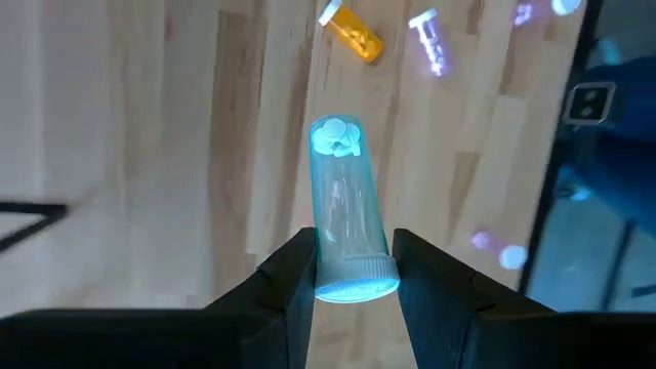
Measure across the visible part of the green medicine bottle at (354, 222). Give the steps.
Physical size ~ 6.4 cm
Edges: (350, 117), (357, 301)
Apparent size = sqrt((357 - 350)**2 + (301 - 117)**2) = 184 px
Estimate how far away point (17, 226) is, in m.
0.29
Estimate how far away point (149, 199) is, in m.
0.31
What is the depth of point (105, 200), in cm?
30.2
